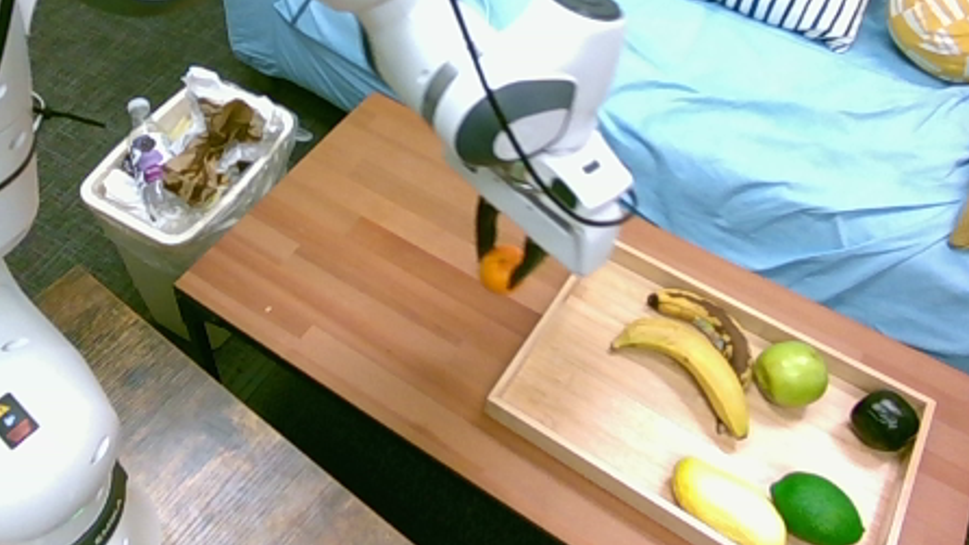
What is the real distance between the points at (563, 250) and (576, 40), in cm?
22.9
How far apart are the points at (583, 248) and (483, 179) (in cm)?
13.3
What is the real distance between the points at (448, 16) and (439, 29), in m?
0.018
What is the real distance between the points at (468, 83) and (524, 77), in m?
0.044
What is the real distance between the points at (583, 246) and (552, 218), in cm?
4.2
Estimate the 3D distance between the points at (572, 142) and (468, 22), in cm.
14.5
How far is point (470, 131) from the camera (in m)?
0.685
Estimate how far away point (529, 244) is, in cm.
88.2
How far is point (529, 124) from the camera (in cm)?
69.0
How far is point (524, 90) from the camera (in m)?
0.680
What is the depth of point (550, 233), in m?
0.837
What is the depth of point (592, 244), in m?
0.793
